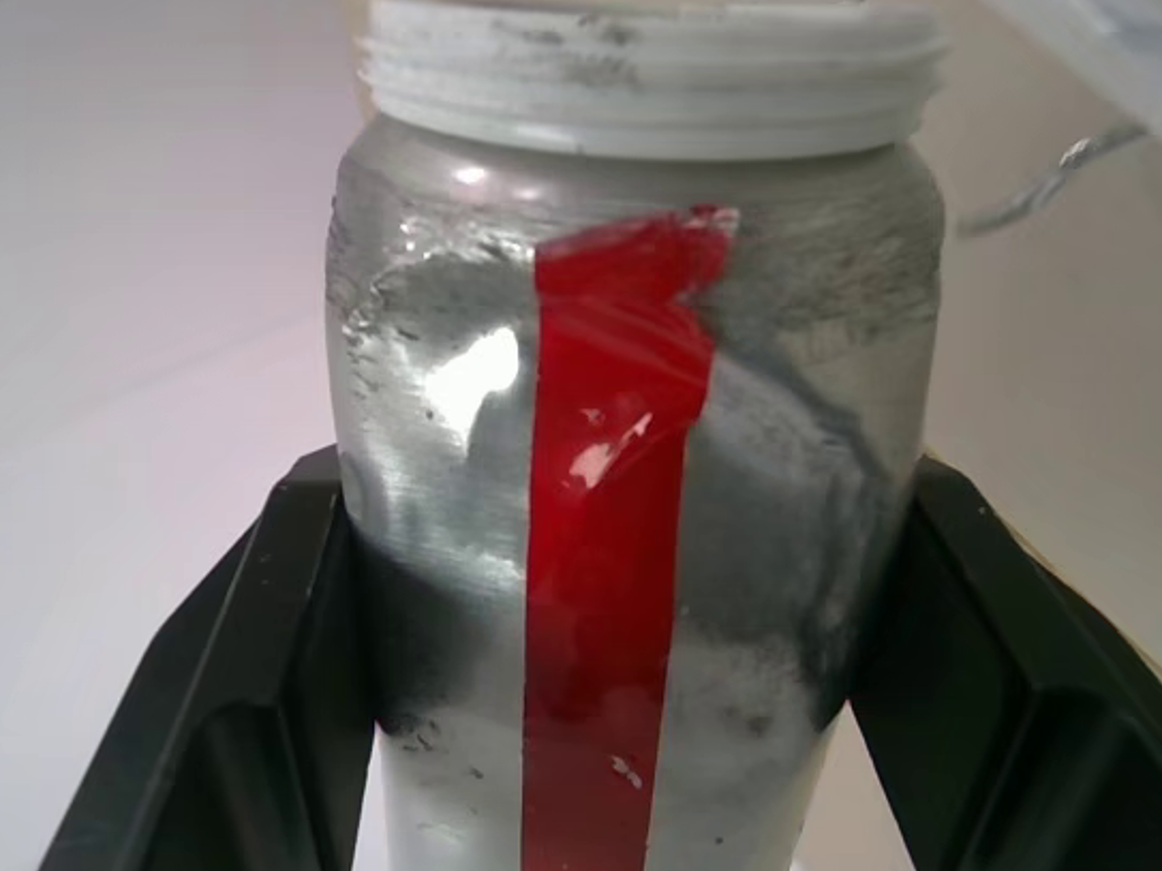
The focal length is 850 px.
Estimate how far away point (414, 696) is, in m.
0.076
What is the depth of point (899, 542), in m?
0.073
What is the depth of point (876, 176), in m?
0.060
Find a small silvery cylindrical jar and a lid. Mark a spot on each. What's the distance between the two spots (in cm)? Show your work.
Small silvery cylindrical jar: at (634, 249), depth ≈ 5.6 cm
Lid: at (692, 82), depth ≈ 5.4 cm
Offset across the image ≈ 1.1 cm
Depth offset = 5.6 - 5.4 = 0.2 cm
Distance = √(offset across the image² + depth offset²) = √(1.1² + 0.2²) = 1.1 cm
